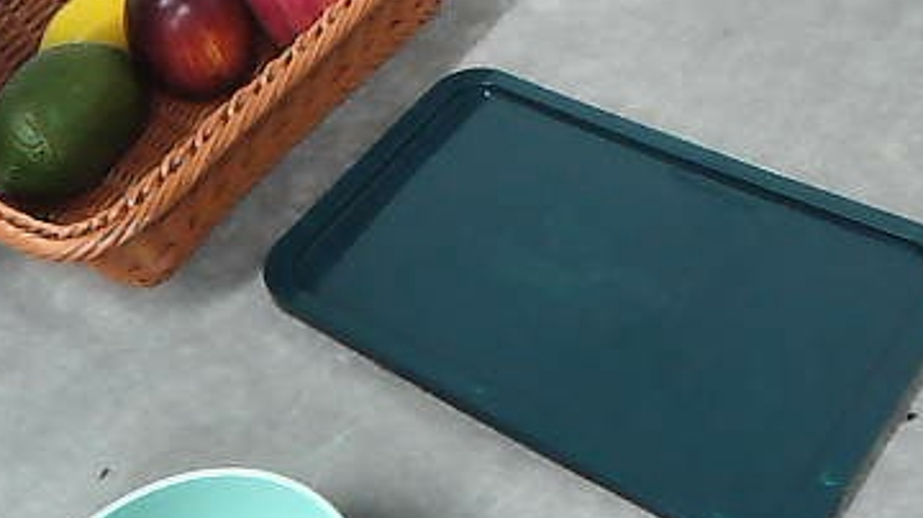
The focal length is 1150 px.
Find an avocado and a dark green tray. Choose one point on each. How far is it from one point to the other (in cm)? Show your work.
Avocado: pixel (67, 111), depth ≈ 51.5 cm
Dark green tray: pixel (706, 329), depth ≈ 45.7 cm
Difference in the image plane ≈ 29.1 cm
Depth difference = 51.5 - 45.7 = 5.8 cm
Distance = √(difference in the image plane² + depth difference²) = √(29.1² + 5.8²) = 29.7 cm
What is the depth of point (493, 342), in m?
0.469
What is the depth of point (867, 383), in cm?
42.9
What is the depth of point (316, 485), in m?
0.444
